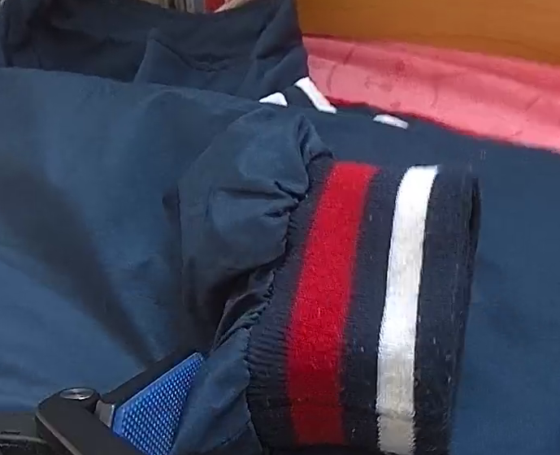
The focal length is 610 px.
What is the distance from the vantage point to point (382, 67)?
0.33 meters

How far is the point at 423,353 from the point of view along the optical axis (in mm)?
115

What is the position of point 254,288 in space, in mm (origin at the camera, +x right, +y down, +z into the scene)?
(-5, 13, 128)

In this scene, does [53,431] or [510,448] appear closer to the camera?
[53,431]

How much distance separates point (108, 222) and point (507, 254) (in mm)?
123

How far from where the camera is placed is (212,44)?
0.30 metres

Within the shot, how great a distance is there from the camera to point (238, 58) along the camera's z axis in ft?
0.91

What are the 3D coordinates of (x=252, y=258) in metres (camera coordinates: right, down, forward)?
(-0.006, 0.006, 0.128)

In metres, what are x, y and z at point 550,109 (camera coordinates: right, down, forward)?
(0.138, -0.062, 0.289)

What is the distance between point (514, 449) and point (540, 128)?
7.82 inches

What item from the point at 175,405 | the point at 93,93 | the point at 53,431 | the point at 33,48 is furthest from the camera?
the point at 33,48

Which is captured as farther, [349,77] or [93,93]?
[349,77]

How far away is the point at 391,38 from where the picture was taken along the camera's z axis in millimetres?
340

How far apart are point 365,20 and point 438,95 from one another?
6.8 centimetres

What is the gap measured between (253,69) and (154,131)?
7.3 cm

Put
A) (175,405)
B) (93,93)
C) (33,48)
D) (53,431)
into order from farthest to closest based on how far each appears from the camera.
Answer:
1. (33,48)
2. (93,93)
3. (175,405)
4. (53,431)

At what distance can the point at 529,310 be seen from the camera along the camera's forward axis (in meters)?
0.16

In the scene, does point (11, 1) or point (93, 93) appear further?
point (11, 1)

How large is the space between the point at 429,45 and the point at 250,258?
25.3cm

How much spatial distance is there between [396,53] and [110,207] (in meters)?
0.20

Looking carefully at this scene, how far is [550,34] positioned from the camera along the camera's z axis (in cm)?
31.2

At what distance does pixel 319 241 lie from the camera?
0.13 m

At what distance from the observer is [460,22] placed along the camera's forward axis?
1.061ft
